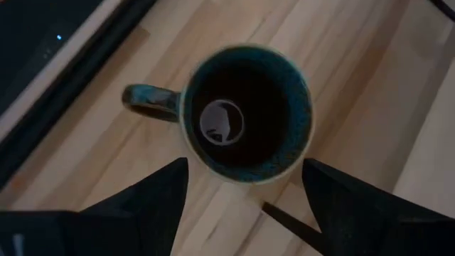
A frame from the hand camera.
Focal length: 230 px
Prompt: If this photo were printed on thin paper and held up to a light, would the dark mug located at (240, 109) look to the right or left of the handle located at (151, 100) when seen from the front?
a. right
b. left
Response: a

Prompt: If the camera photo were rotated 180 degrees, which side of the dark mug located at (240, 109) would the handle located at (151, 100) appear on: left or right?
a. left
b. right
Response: b

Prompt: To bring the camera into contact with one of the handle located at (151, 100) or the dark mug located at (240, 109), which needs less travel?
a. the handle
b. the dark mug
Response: a

